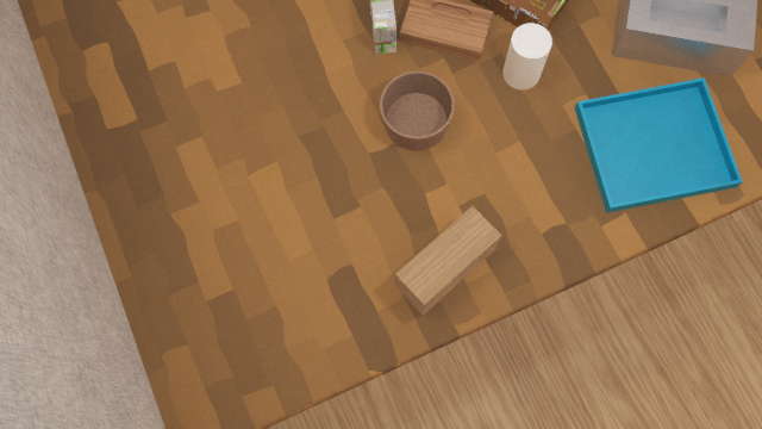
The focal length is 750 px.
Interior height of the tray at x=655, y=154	14mm
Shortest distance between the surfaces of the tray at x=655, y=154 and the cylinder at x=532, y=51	52mm
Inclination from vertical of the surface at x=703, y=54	0°
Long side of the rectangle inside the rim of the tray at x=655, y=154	140mm
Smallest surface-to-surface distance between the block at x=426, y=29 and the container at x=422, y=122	55mm
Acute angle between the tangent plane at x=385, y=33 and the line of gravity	0°
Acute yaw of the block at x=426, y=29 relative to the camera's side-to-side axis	17°
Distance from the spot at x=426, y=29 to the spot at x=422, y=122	111mm
